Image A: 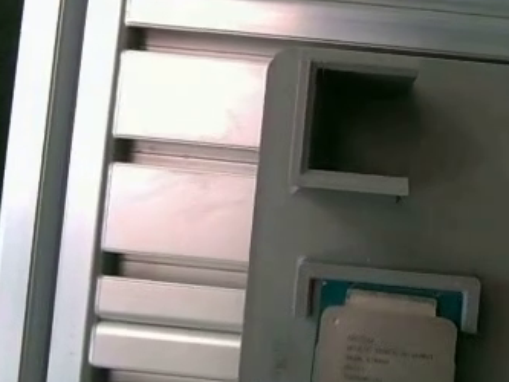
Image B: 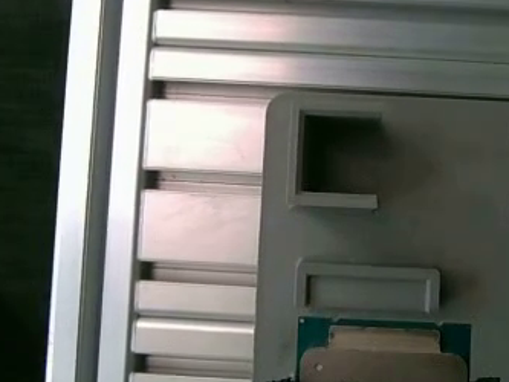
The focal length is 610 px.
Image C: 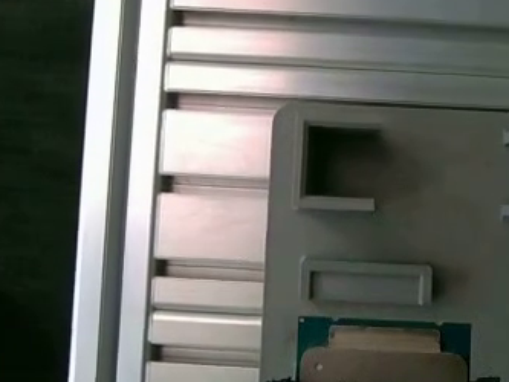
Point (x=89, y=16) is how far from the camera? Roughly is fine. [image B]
11 inches
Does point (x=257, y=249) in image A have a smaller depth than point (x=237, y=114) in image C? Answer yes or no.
Yes
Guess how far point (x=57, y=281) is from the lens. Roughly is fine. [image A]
9 inches
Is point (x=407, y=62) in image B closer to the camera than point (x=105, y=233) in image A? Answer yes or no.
No
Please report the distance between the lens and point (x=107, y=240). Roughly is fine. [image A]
9 inches
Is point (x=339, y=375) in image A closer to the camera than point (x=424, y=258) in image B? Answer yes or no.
Yes
